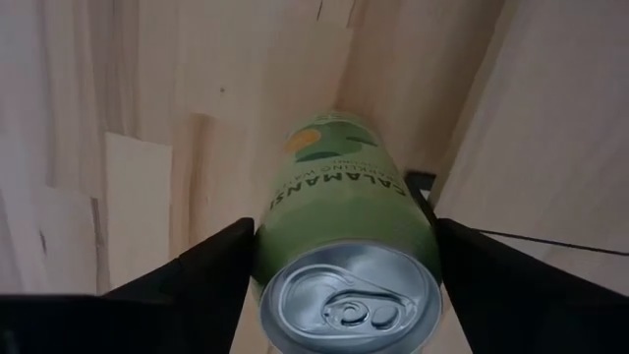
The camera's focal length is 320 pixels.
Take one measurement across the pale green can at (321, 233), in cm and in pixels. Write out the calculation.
Actual span ≈ 5.5 cm
Opposite edges: (257, 233), (434, 233)
Span in pixels = 434 − 257 = 177 px
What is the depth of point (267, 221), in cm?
10.1
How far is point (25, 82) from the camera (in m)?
0.181
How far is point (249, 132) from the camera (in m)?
0.194
